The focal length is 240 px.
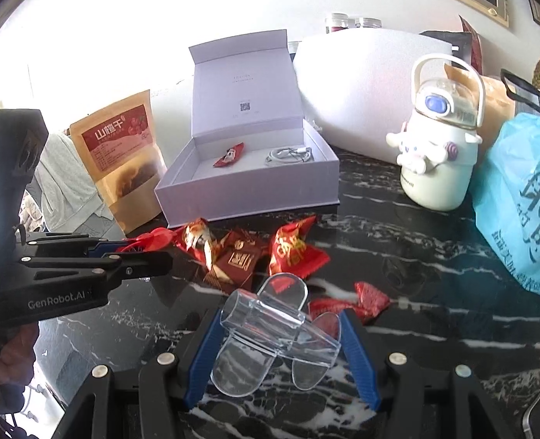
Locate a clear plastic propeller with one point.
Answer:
[278, 329]

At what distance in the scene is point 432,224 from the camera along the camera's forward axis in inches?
9.31

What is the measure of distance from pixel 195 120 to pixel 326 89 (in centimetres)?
26.2

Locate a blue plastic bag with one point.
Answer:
[534, 204]

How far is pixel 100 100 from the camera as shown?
31.98 inches

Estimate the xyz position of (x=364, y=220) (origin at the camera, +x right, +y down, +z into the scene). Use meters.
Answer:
(0.108, 0.000, 0.257)

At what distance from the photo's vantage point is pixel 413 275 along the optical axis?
18.7 cm

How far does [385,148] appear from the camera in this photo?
14.16 inches

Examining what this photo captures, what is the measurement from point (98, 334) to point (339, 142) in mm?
473

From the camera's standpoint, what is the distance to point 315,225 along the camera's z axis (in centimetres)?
26.0

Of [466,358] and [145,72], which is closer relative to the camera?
[466,358]

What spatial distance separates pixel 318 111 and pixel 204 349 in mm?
453

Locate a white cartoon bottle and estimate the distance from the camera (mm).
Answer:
[437, 155], 191 mm

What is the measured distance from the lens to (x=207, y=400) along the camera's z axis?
0.412 feet

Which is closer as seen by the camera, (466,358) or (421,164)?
(466,358)

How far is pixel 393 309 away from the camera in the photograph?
164 millimetres

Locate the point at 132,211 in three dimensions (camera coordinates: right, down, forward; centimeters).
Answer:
(-19.4, -1.6, 29.8)

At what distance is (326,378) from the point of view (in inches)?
5.14

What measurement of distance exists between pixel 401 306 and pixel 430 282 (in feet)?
0.139
